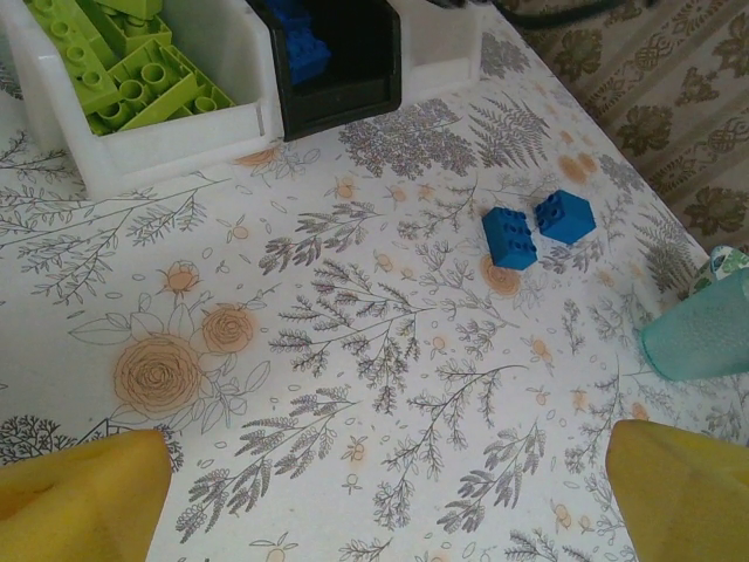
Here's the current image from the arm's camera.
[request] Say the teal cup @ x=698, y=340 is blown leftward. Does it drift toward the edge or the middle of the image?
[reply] the middle
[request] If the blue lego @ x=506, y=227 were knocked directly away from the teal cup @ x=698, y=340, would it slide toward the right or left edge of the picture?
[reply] left
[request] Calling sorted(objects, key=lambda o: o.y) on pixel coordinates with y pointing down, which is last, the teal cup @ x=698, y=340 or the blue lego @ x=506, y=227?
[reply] the teal cup
